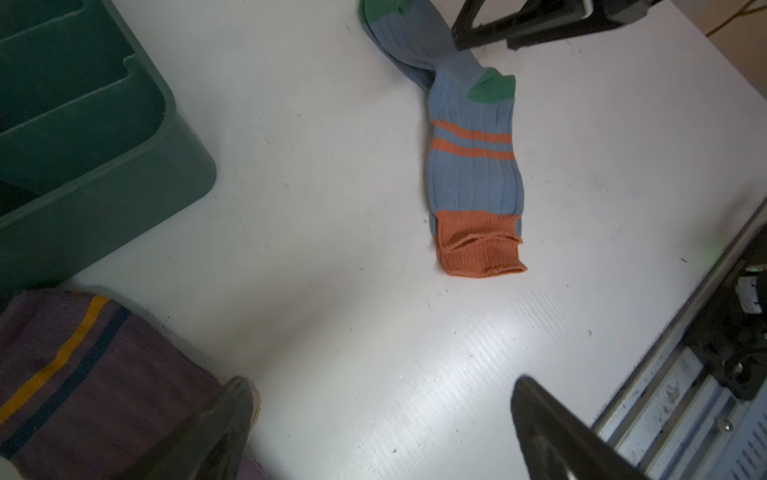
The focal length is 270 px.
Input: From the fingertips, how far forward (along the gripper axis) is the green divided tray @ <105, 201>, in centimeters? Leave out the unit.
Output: 10
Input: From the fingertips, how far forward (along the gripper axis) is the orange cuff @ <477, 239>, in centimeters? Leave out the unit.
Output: 15
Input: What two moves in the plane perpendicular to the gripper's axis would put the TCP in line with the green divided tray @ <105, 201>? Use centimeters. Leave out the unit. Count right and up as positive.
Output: [-17, 3]
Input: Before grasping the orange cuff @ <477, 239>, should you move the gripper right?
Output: yep
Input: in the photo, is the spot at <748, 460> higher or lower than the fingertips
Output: lower
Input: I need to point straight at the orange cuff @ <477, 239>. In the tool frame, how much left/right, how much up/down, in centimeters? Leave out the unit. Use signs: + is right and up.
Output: [9, -2]
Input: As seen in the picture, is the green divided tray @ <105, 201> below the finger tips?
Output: nope
